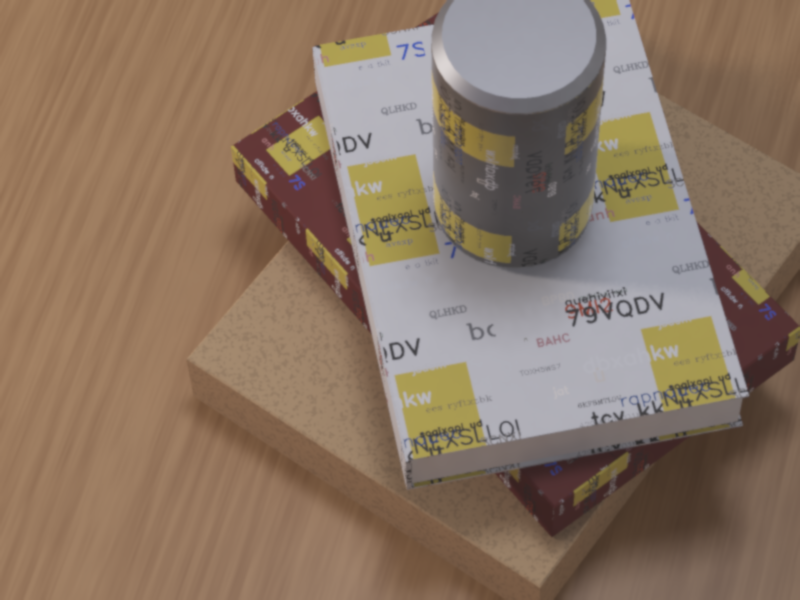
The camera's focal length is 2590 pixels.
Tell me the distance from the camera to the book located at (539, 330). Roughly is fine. 105 cm.
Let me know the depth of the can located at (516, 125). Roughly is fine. 97 cm.
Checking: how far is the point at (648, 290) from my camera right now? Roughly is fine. 106 cm.
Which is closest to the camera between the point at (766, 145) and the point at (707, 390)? The point at (707, 390).
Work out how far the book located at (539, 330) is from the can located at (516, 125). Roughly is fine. 11 cm.
